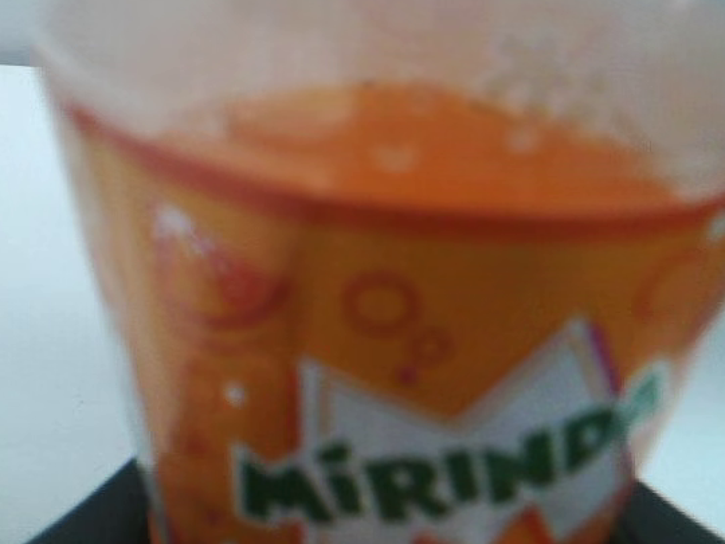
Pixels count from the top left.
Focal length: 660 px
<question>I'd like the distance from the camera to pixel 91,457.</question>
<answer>15.5 centimetres, roughly.</answer>
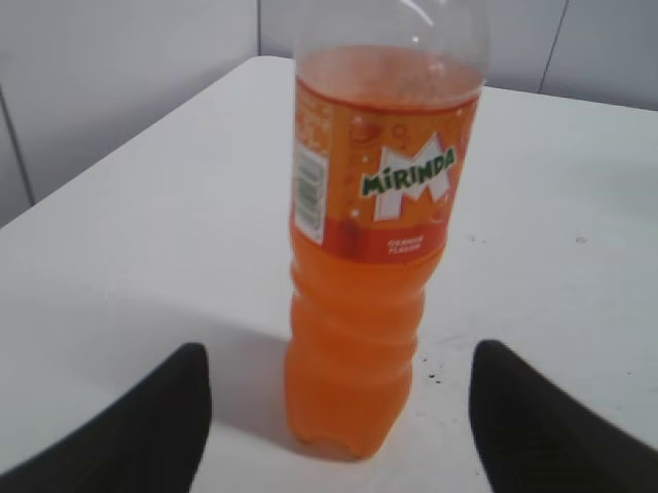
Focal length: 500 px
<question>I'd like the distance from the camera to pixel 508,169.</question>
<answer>37.5 centimetres, roughly.</answer>
